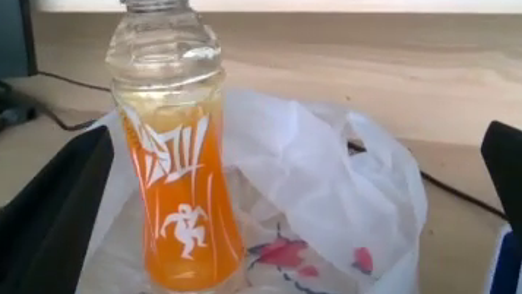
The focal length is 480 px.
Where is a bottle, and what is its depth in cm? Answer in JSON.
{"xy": [165, 51], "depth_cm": 25.8}
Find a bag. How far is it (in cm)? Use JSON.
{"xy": [341, 290], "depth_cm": 33.7}
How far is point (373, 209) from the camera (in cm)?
35.0
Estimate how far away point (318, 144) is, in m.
0.40
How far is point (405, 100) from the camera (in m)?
0.54
